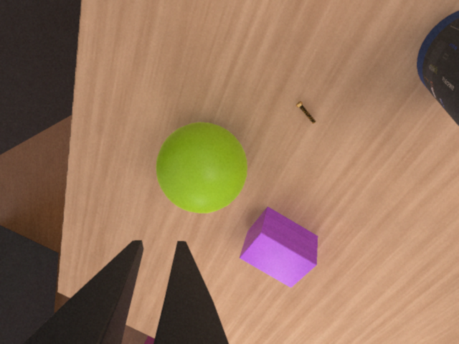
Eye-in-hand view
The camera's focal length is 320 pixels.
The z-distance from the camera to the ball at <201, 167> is 0.21m.
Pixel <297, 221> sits 0.28m from the camera.
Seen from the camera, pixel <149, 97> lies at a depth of 0.26m.
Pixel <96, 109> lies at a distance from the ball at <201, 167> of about 0.13m.
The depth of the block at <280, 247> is 0.26m.
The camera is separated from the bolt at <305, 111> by 0.23m.
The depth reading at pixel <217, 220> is 0.31m.
